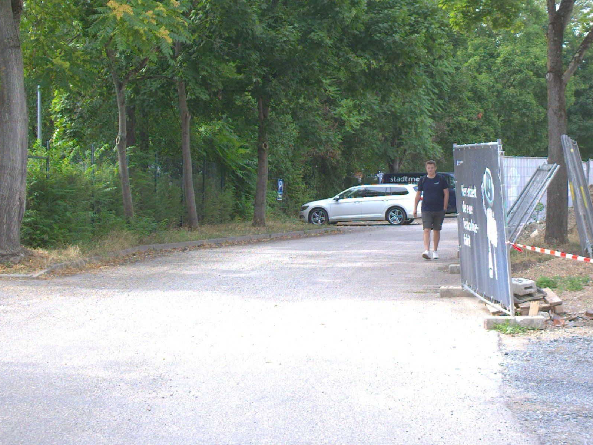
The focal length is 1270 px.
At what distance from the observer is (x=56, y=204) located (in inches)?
912

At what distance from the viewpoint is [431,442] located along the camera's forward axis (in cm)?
774

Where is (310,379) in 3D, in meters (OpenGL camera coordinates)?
(0.11, -1.25, -10.13)

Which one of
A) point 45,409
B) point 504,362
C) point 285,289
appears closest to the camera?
point 45,409

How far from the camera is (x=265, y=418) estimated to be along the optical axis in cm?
848

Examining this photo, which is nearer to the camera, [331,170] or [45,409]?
[45,409]

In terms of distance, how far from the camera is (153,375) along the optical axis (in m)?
10.3

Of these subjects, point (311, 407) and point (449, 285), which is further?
point (449, 285)

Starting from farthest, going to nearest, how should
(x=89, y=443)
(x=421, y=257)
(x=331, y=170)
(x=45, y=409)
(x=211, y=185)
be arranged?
1. (x=331, y=170)
2. (x=211, y=185)
3. (x=421, y=257)
4. (x=45, y=409)
5. (x=89, y=443)

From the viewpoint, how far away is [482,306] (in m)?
15.6

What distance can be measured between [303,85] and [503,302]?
60.1 ft

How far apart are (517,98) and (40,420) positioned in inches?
2466

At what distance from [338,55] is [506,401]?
23.9 metres

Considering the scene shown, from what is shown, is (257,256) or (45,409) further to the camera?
(257,256)

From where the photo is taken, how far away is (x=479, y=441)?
7.75 m

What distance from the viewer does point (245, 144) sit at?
40937 mm

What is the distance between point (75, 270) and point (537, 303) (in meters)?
8.64

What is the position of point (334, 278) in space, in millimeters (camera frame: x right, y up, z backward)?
(586, -860, -19701)

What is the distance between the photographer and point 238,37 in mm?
30277

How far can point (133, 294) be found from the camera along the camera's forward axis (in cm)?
1710

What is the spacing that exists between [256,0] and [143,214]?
589 cm

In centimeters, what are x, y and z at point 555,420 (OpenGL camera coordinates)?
(174, -132, -854)

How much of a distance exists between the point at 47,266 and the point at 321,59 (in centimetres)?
1346
